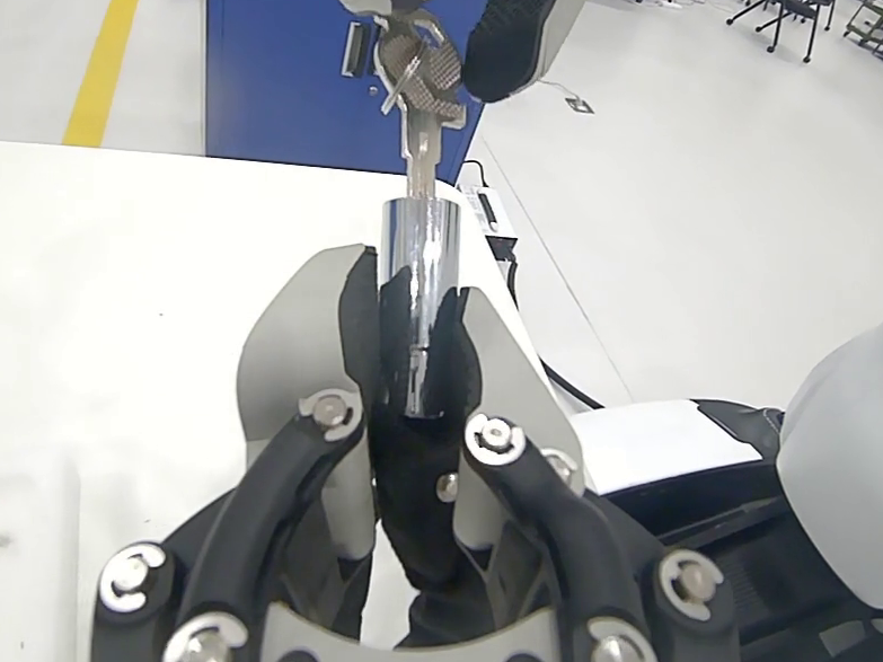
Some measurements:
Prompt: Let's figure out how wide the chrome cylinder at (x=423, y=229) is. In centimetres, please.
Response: 1.6 centimetres

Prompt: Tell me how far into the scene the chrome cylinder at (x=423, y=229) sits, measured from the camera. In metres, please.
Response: 0.122 metres

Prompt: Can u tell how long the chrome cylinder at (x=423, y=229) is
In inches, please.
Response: 1.9 inches

